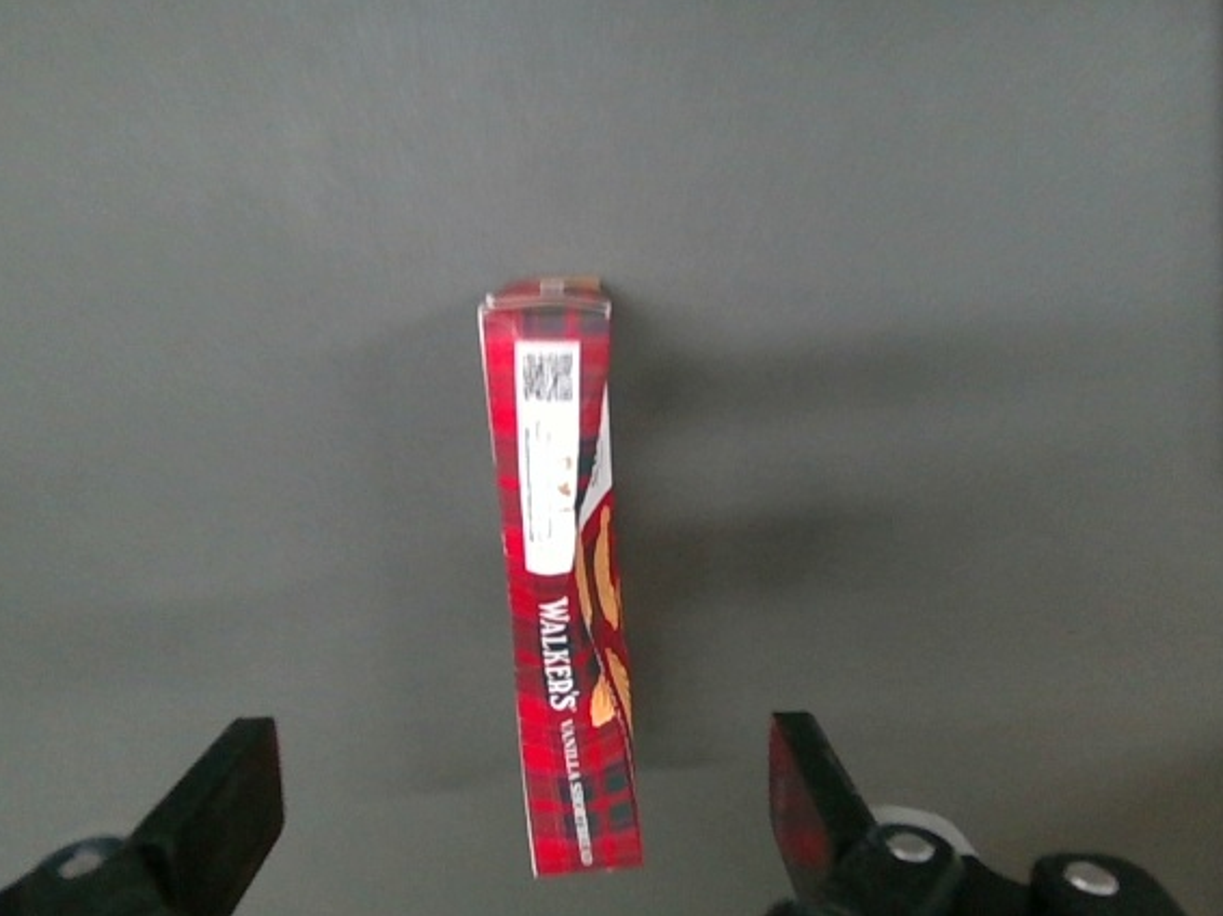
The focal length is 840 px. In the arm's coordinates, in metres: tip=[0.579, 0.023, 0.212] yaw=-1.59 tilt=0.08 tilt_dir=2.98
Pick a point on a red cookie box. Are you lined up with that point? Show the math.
Red cookie box: pixel (565, 595)
Where the gripper would land: (543, 542)
Error right in the image ≈ 0.006 m
Error up in the image ≈ -0.019 m
Image right, in the arm's axes = (cos(yaw), sin(yaw)) = (cos(-1.59), sin(-1.59)) = (-0.019, -1.000)
Image up, in the arm's axes = (-sin(yaw), cos(yaw)) = (1.000, -0.019)
Move = error right × image right + error up × image up = 0.006 × (-0.019, -1.000) + (-0.019) × (1.000, -0.019) = (-0.019, -0.006) m
Goal = tip + move = (0.579, 0.023) + (-0.019, -0.006) = (0.560, 0.017) m
Length of the move = √((-0.019)² + (-0.006)²) = 0.01992 m
Lined up (within 0.02 m)? 0.01992 < 0.02, so yes
